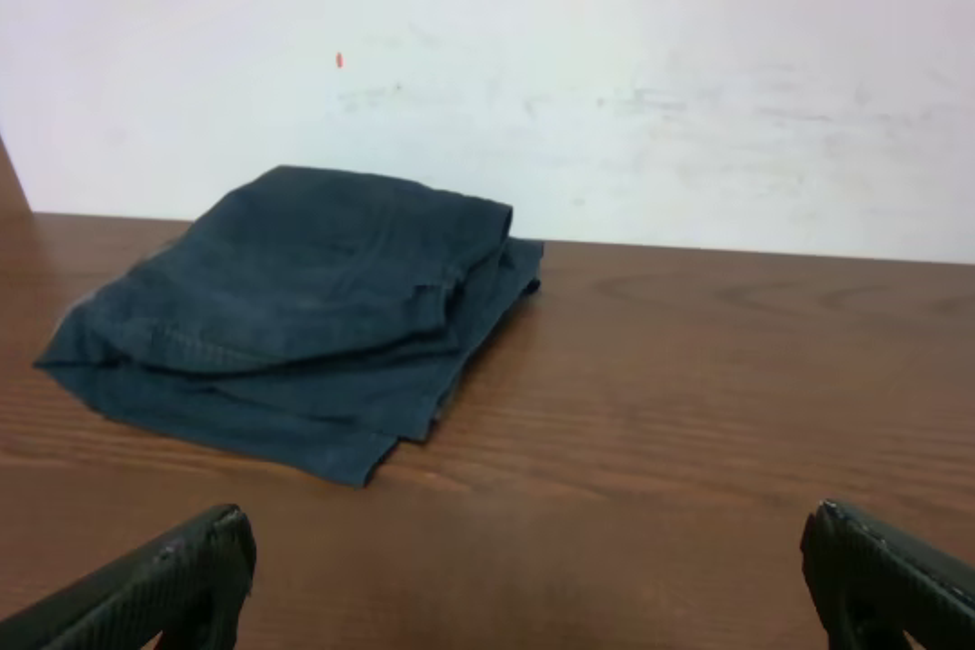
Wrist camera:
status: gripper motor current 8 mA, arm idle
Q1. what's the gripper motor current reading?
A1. The gripper motor current is 8 mA.

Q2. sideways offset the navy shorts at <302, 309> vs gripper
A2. Left 15 cm.

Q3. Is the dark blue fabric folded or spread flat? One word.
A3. Folded

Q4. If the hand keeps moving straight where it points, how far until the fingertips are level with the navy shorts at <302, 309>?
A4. About 27 cm.

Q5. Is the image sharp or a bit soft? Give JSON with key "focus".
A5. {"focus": "a bit soft"}

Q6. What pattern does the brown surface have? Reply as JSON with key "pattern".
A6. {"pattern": "wood grain"}

